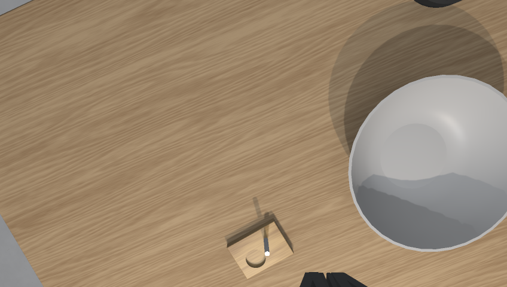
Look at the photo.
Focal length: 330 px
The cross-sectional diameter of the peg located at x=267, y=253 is 0.5cm.
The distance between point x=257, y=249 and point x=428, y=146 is 23.5cm.
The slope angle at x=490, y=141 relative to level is 52 deg.
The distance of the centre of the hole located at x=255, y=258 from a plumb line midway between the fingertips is 14.9cm.
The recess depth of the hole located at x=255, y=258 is 0.4cm.
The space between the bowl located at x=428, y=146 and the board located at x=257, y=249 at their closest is 9.9cm.
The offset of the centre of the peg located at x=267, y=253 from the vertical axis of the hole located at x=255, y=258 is 2.8cm.
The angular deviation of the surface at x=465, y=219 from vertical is 30 deg.
